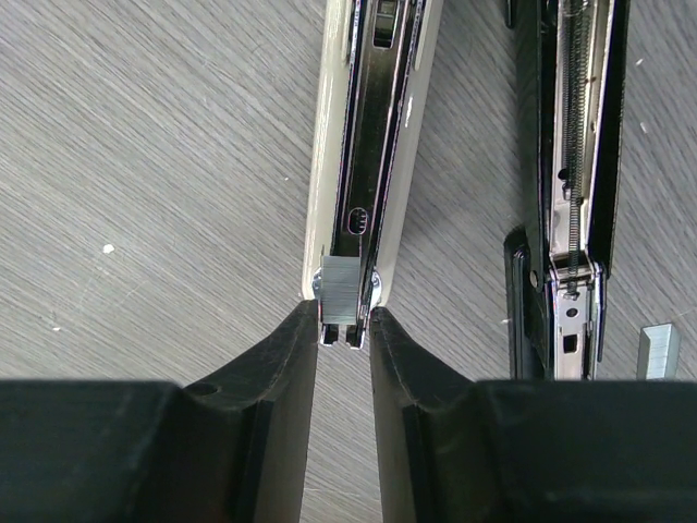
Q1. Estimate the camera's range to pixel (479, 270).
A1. Roughly 17.4 cm.

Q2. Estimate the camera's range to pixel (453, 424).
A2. Roughly 4.3 cm.

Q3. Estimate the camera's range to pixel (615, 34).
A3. Roughly 10.4 cm.

